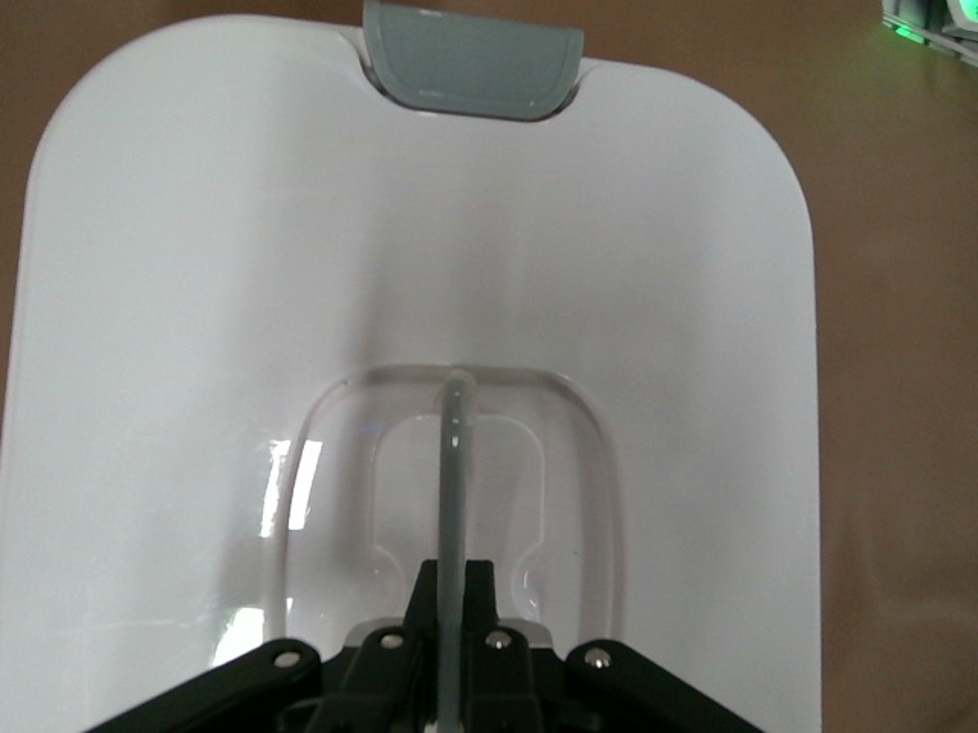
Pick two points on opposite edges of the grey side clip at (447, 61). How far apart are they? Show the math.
Actual size: about 6.7 cm
Edge pixels: (368, 50), (575, 80)
Apparent size = sqrt((575 - 368)^2 + (80 - 50)^2) = 209 px
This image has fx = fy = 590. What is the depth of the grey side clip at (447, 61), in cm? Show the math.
Depth = focal length * actual size / apparent size = 590 * 6.7 / 209 = 18.9 cm
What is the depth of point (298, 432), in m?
0.19
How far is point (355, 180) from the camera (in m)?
0.19
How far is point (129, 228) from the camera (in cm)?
17.2
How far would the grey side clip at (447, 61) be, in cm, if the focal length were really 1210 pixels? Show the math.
Depth = focal length * actual size / apparent size = 1210 * 6.7 / 209 = 38.8 cm
